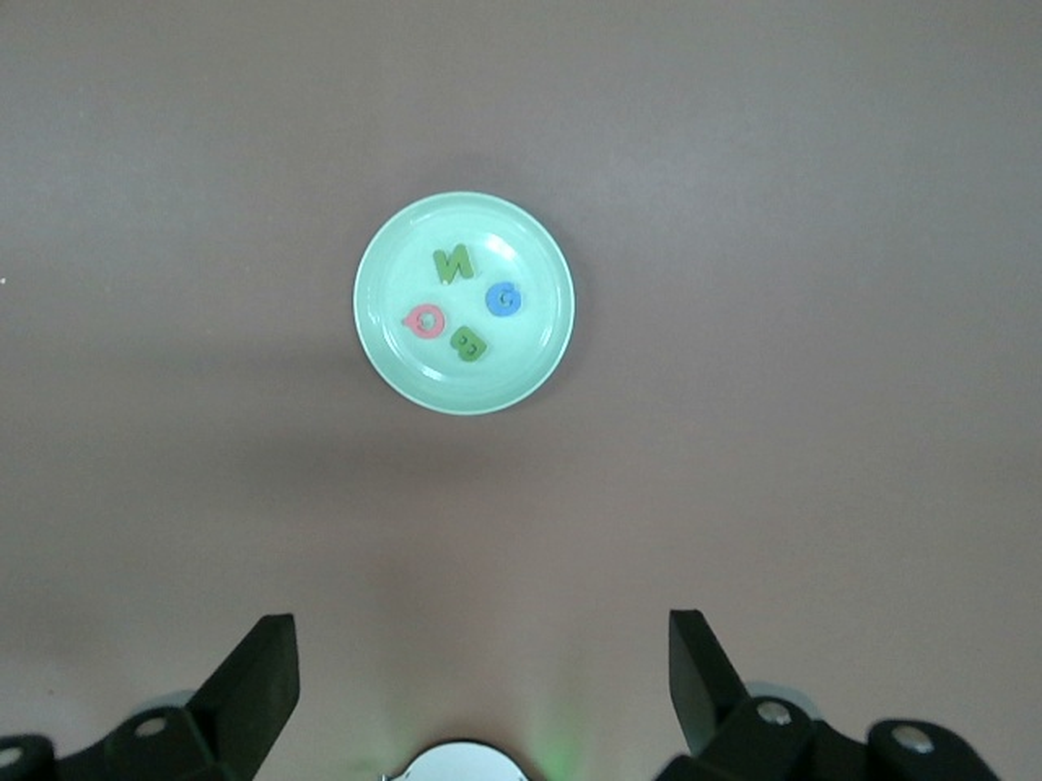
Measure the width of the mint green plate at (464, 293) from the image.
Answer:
The span of the mint green plate at (464, 293) from edge to edge is 19.8 centimetres.
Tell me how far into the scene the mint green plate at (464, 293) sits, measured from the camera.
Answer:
Measured from the camera, the mint green plate at (464, 293) is 58.4 centimetres away.
